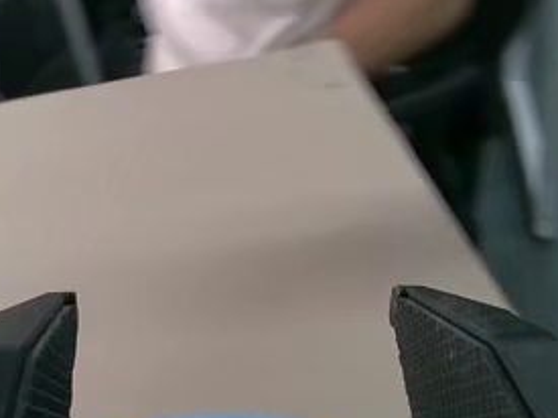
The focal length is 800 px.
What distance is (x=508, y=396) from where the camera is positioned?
7.4cm

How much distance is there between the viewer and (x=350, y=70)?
2.220 feet

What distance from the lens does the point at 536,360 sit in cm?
7.7

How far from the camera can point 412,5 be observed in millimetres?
805

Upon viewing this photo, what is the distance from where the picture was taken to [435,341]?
93mm
